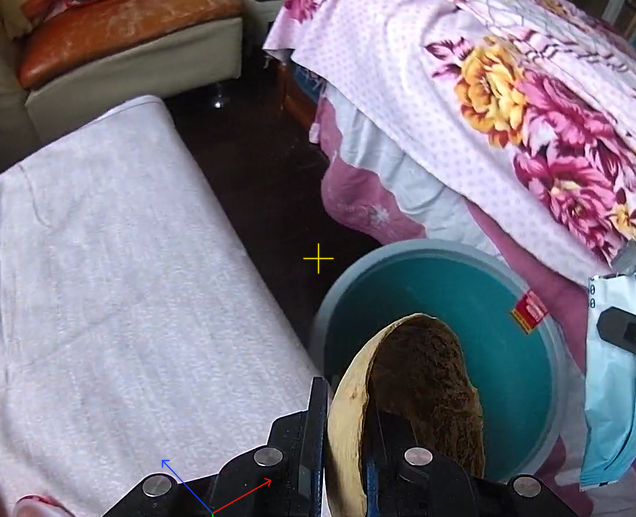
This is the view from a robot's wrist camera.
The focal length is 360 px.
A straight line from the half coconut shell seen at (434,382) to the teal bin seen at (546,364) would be 0.204 m long.
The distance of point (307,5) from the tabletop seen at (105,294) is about 0.565 m.
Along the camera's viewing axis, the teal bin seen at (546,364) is 0.273 m out.
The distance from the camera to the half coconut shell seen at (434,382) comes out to 0.152 m.
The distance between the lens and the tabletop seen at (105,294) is 0.198 m.
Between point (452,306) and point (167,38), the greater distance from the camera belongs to point (167,38).
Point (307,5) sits 0.505 m from the camera.
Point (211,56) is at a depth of 0.881 m.
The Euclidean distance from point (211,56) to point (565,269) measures 1.007 m.
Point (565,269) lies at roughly 0.277 m from the camera.
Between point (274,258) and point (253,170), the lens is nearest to point (274,258).
